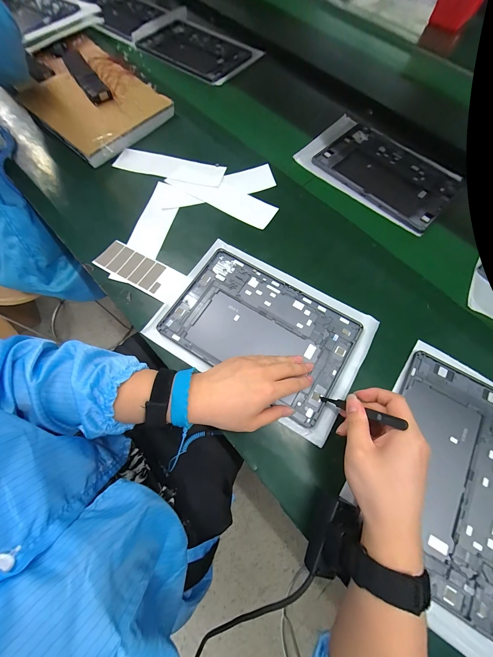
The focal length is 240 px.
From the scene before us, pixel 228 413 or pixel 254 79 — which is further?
pixel 254 79

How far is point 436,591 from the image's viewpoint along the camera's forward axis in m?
0.256

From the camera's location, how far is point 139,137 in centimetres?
48.9

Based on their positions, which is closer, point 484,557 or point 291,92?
point 484,557

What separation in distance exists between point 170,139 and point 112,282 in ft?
1.169

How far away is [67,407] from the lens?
0.831 ft

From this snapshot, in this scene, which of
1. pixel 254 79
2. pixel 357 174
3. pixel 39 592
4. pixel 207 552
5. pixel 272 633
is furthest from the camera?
pixel 272 633

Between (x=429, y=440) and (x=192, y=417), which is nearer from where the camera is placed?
(x=192, y=417)

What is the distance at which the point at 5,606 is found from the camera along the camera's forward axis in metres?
0.129

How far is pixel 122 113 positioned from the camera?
485 mm

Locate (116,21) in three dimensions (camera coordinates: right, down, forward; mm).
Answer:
(-393, -930, 727)

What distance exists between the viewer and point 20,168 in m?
0.488

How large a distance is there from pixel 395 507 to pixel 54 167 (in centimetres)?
77.7

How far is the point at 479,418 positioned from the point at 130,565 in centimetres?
41.8

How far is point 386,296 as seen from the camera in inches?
14.49

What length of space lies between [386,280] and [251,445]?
317 mm

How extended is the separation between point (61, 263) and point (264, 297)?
561 millimetres

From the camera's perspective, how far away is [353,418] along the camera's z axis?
0.815 feet

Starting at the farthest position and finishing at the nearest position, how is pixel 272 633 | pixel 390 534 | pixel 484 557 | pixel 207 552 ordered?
1. pixel 272 633
2. pixel 207 552
3. pixel 484 557
4. pixel 390 534

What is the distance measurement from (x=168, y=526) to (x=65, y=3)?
1.249 meters

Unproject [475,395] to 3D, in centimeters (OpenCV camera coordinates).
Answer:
(30.7, 8.9, 32.2)

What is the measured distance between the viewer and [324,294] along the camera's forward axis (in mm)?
370

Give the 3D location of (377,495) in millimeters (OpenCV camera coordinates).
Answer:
(114, 146, 210)
